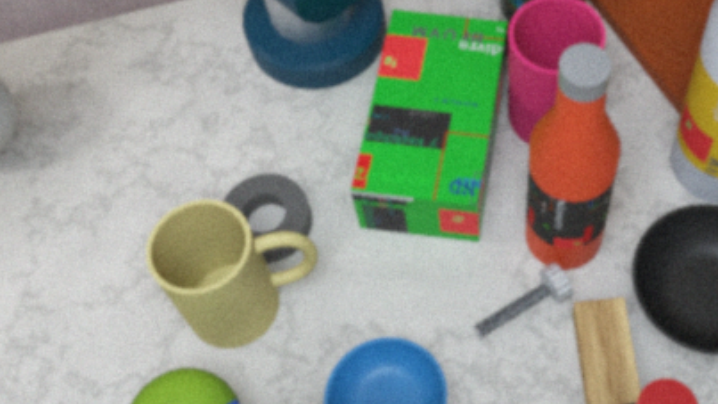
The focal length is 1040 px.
point column 150, row 75 depth beyond the bowl seen at column 389, row 388	150 mm
distance camera to point column 667, row 88	818 mm
range point column 309, row 203 to the bowl seen at column 389, row 388	156 mm
distance from camera to point column 528, row 130	806 mm
point column 649, row 310 range from camera	726 mm
point column 309, row 203 camera range	809 mm
